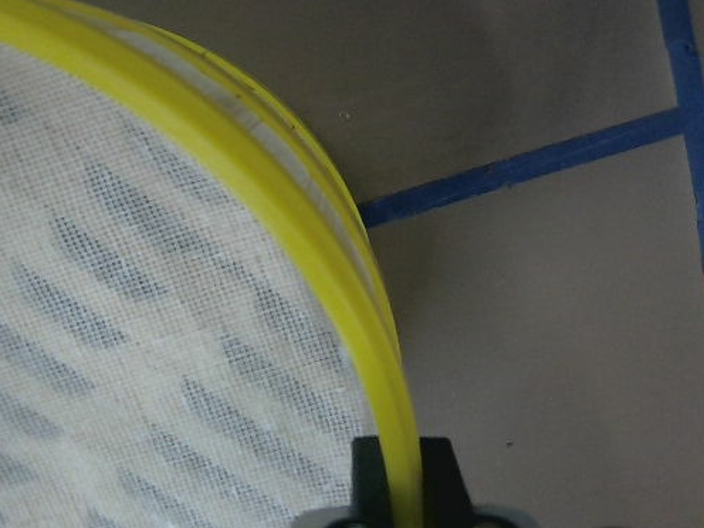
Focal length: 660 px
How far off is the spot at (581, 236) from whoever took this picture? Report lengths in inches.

I'd estimate 9 inches.

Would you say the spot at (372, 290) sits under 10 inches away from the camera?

yes

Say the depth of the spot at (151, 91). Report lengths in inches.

It's 5 inches away.

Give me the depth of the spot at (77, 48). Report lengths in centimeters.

11 centimeters or so.

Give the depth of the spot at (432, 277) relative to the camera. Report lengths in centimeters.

The depth is 24 centimeters.

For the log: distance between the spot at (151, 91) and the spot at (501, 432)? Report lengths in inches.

It comes to 8 inches.

